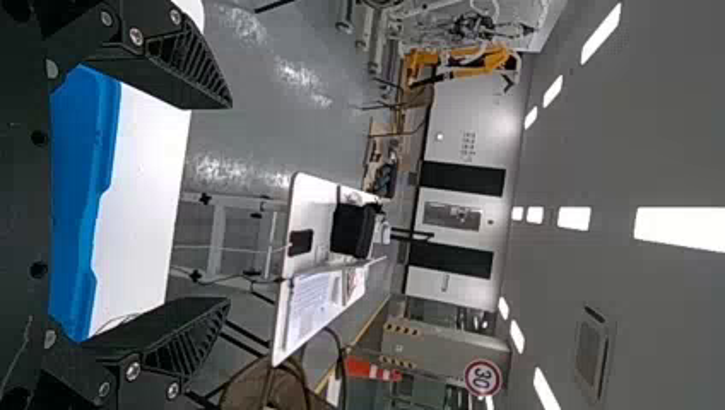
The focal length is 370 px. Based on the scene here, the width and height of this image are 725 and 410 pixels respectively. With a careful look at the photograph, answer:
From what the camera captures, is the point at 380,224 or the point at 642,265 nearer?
the point at 380,224

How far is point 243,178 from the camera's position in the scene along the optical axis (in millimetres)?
2077

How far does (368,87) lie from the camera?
4286mm

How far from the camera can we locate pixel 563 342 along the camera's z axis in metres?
4.53

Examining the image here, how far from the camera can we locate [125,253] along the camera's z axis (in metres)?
0.48

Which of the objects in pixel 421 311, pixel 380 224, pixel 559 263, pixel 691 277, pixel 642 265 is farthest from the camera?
pixel 421 311

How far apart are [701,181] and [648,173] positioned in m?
0.73

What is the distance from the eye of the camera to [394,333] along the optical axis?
25.645ft

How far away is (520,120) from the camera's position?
30.562 feet

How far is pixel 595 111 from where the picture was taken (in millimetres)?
4609

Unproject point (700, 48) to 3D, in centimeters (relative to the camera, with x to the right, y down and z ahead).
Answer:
(245.3, -113.1, 267.5)

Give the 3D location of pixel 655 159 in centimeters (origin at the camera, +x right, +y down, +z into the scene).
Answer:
(243.3, -36.6, 304.5)

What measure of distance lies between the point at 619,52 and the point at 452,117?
5.72m

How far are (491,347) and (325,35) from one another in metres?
6.78

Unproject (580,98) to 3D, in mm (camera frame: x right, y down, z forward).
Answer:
(3138, -1526, 5299)

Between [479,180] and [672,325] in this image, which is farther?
[479,180]

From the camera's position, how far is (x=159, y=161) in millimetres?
512

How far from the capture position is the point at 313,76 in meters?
2.80

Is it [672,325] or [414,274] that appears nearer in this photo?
[672,325]

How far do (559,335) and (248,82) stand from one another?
470.8 centimetres

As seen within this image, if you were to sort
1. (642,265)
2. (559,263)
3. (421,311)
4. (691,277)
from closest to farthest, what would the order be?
(691,277) < (642,265) < (559,263) < (421,311)

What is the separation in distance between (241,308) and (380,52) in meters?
3.17

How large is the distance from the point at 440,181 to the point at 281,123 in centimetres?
796.1
